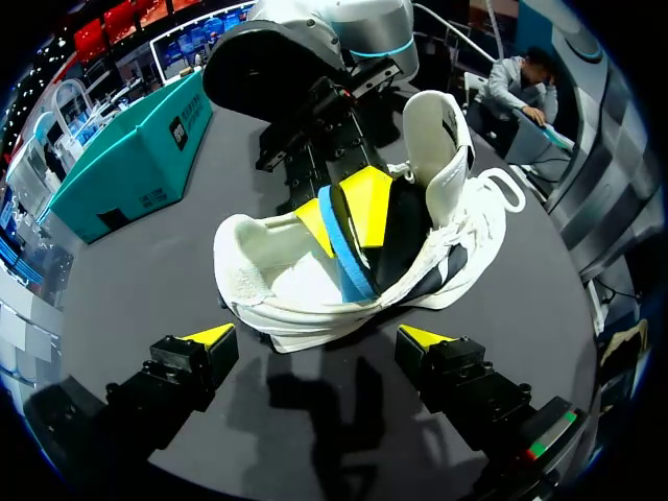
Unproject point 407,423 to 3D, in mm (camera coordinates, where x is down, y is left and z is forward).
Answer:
(151, -70, 138)

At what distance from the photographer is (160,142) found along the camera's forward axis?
22.1 cm

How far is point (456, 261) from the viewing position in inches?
5.75

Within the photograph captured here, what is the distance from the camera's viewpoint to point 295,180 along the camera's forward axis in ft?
0.469

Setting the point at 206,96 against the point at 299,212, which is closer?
the point at 299,212

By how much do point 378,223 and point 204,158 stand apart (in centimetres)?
38.1

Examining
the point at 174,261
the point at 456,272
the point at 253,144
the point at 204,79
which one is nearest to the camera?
the point at 204,79

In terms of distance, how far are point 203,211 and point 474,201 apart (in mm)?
318

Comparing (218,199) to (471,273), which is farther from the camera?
(218,199)

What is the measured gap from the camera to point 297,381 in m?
0.165

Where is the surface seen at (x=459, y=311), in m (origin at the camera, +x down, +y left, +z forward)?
(0.062, -0.133, 0.187)

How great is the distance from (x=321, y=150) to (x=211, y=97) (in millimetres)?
84

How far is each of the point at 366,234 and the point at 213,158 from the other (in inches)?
14.18

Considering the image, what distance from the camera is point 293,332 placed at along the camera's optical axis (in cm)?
13.3

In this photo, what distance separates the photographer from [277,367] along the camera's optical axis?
0.563 feet

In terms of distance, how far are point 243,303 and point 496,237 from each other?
0.216m

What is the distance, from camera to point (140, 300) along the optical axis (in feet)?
0.667

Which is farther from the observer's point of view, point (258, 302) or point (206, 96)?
point (206, 96)

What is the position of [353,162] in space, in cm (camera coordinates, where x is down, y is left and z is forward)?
(-4.5, -1.4, 10.7)

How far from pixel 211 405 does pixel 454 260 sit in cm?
24.7

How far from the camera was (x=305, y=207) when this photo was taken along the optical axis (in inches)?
5.14

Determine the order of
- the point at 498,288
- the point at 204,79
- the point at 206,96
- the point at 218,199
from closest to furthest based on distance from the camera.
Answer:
the point at 204,79, the point at 498,288, the point at 218,199, the point at 206,96

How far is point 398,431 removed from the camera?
0.135 m
